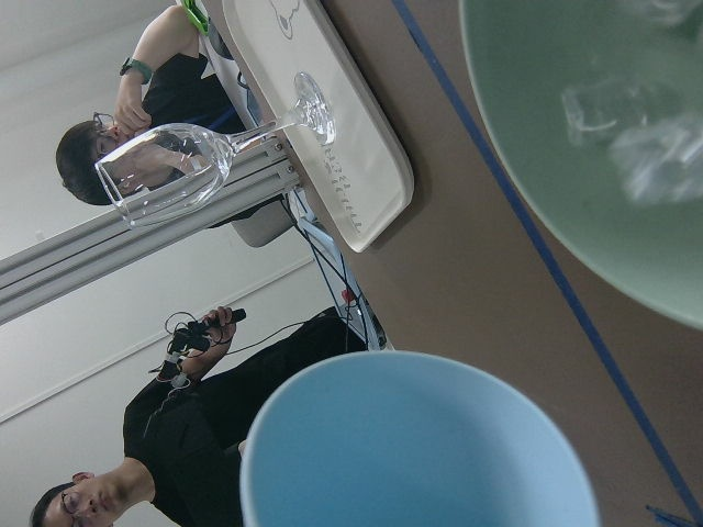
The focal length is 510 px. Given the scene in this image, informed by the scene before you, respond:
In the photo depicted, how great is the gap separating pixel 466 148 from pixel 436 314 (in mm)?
201

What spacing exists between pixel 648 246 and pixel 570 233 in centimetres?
2.2

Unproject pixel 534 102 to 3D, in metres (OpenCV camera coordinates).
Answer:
(0.060, -0.054, 0.169)

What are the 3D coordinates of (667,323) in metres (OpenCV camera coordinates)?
(0.134, 0.024, 0.217)

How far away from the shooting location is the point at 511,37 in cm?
15.9

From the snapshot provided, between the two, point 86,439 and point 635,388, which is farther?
point 86,439

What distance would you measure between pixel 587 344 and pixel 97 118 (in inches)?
51.74

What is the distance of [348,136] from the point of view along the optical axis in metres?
0.438

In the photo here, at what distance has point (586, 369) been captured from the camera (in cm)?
28.9

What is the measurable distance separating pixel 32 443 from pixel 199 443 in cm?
148.4

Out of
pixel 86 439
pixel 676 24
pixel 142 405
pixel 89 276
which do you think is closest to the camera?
pixel 676 24

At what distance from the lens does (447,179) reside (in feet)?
1.069

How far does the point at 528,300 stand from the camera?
0.307m

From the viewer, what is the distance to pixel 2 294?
0.564m

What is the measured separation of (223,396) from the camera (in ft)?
5.094

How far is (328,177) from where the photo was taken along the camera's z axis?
547mm

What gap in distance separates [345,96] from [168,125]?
0.499 feet

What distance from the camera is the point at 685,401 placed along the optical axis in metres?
0.229

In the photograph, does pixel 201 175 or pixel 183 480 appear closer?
pixel 201 175

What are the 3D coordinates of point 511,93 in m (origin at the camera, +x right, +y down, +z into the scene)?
(0.052, -0.056, 0.166)

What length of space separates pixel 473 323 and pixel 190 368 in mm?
1229

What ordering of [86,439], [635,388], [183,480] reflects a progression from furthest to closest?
[86,439], [183,480], [635,388]

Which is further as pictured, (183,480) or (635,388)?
(183,480)
